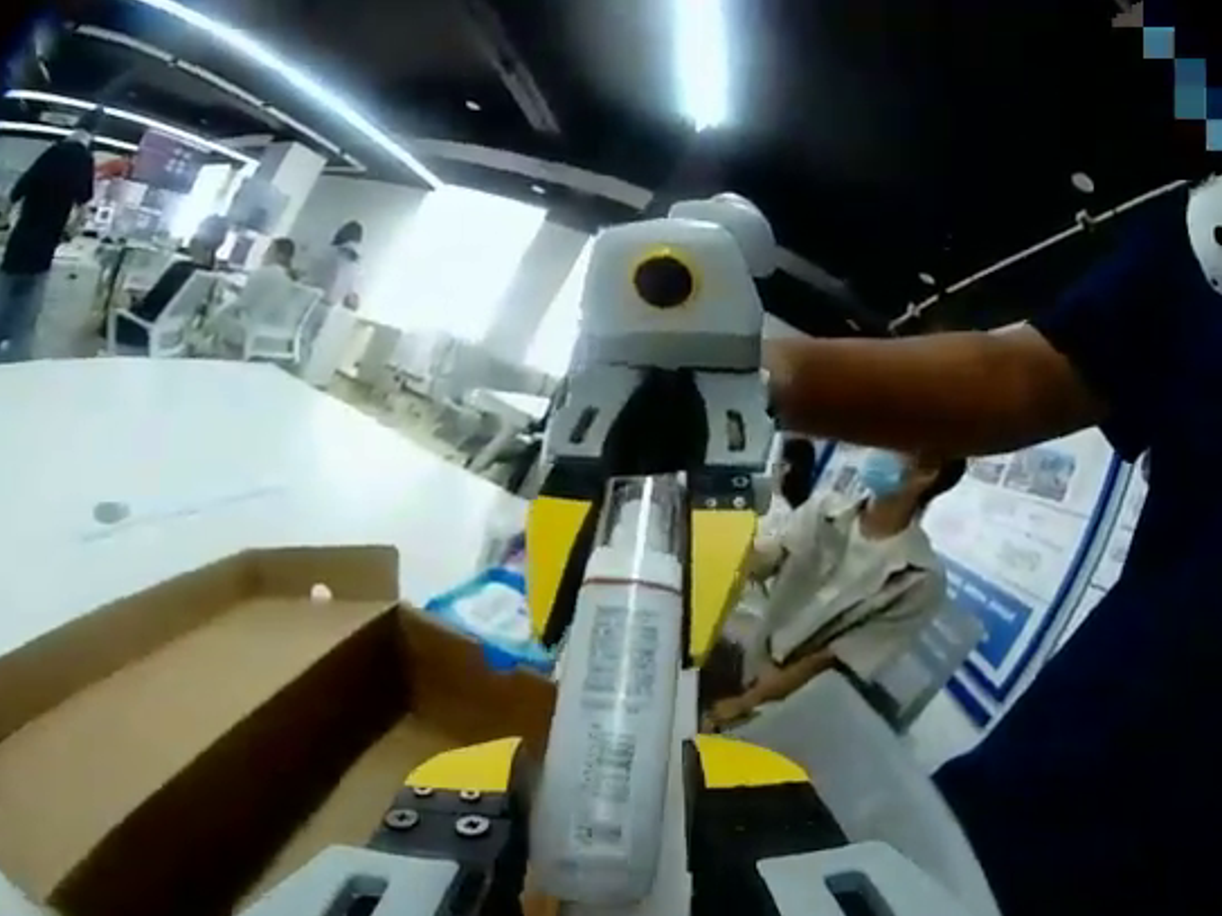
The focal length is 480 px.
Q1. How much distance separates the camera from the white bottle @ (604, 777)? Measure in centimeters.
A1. around 8.9 cm

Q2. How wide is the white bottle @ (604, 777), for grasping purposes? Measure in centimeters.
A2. around 2.6 cm

